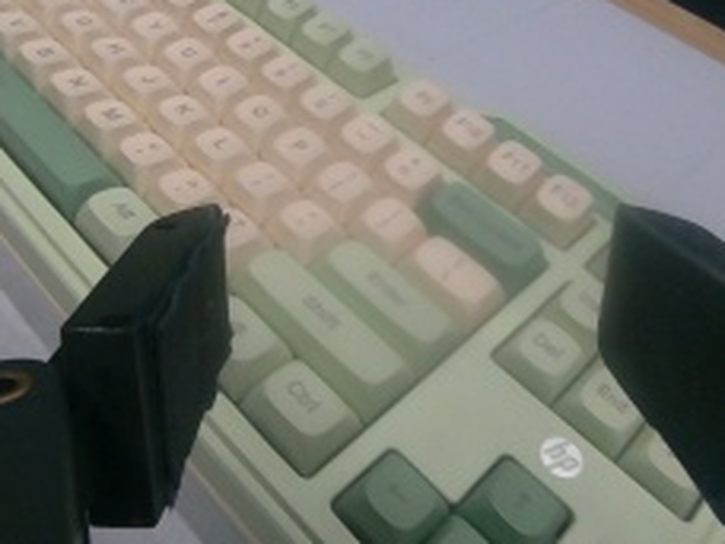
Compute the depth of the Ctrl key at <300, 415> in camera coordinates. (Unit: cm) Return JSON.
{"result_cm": 15.0}
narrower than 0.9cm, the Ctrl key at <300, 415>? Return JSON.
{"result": false}
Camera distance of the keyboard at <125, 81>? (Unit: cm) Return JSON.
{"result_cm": 21.5}
